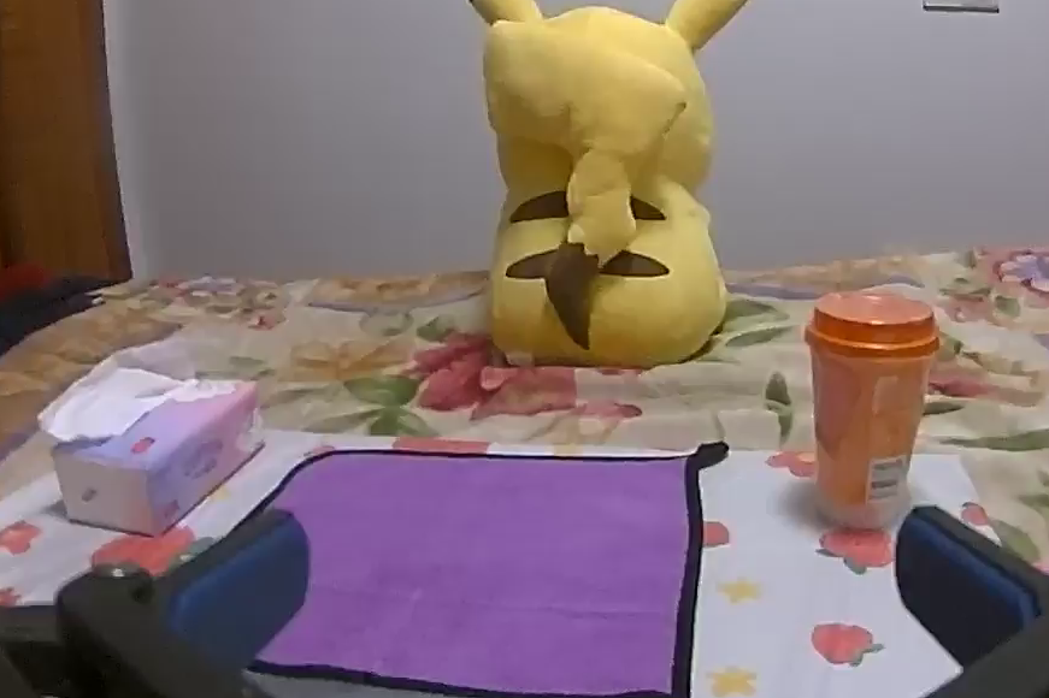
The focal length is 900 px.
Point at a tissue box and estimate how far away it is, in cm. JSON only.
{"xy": [136, 481], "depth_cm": 51.3}
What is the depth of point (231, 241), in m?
2.009
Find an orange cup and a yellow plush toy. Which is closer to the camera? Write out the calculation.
Orange cup: at (873, 345), depth: about 49.0 cm
Yellow plush toy: at (599, 101), depth: about 79.5 cm
Compare the depths: 49.0 < 79.5
Closer: orange cup
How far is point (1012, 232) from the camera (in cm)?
180.0
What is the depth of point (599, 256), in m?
0.817
